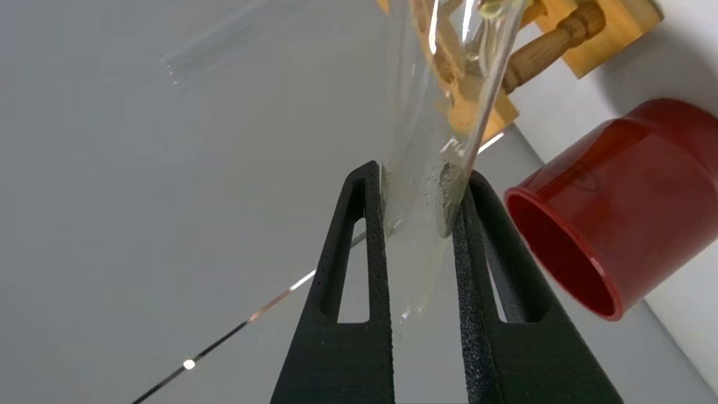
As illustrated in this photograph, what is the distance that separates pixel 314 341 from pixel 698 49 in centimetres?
20.9

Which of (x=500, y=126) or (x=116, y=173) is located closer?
(x=500, y=126)

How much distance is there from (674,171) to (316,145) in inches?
11.23

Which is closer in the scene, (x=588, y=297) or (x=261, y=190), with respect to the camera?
(x=588, y=297)

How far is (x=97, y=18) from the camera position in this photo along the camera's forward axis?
42.6cm

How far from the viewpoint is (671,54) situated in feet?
0.678

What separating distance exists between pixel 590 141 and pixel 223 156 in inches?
12.06

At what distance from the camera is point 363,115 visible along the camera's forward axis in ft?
1.385

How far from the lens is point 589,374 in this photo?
70 millimetres

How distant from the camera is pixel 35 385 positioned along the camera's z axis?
42.5 cm

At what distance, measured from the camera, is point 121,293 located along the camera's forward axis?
423 millimetres

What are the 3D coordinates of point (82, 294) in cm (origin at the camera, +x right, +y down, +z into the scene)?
(-24.5, 8.2, 42.4)

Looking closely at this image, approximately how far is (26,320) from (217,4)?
1.079ft

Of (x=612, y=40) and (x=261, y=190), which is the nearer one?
(x=612, y=40)

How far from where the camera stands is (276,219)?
1.382 ft

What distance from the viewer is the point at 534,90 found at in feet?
1.125

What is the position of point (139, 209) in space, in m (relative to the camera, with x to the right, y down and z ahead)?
(-0.194, 0.007, 0.423)

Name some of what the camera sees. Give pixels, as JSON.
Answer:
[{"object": "glass", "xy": [435, 82]}]
